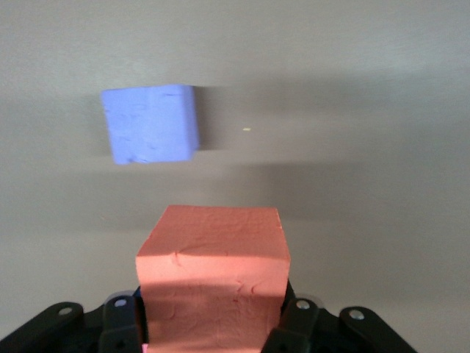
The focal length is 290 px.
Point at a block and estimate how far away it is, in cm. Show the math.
Pixel: (213, 264)
Endpoints: (139, 279), (287, 279)
Size in pixels = 287 - 139 = 148 px
True size ≈ 6.0 cm
Distance = focal length * true size / size in pixels = 290 * 6.0 / 148 = 11.8 cm
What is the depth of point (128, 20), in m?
0.25
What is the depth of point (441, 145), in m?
0.28
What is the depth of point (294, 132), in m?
0.28
